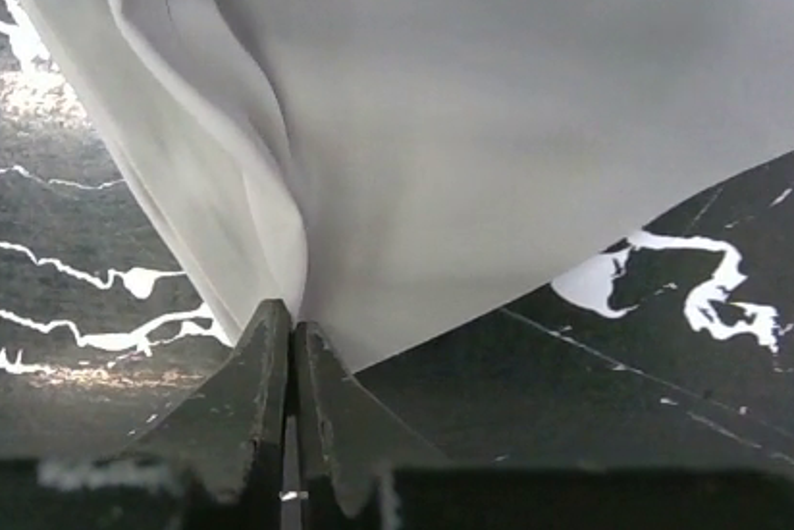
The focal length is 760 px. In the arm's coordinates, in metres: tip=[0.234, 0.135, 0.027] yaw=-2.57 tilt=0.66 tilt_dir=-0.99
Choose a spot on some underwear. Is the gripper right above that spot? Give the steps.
Underwear: pixel (503, 18)
Where the gripper would land: (291, 305)
Error right in the picture ≈ 0.043 m
Error up in the picture ≈ 0.061 m
Picture right, in the arm's axes = (cos(yaw), sin(yaw)) = (cos(-2.57), sin(-2.57)) = (-0.841, -0.541)
Picture up, in the arm's axes = (-sin(yaw), cos(yaw)) = (0.541, -0.841)
Move = error right × picture right + error up × picture up = 0.043 × (-0.841, -0.541) + 0.061 × (0.541, -0.841) = (-0.003, -0.075) m
Goal = tip + move = (0.234, 0.135) + (-0.003, -0.075) = (0.231, 0.060) m
Distance to move = √((-0.003)² + (-0.075)²) = 0.075 m
Lined up (within 0.02 m)? 0.075 ≥ 0.02, so no
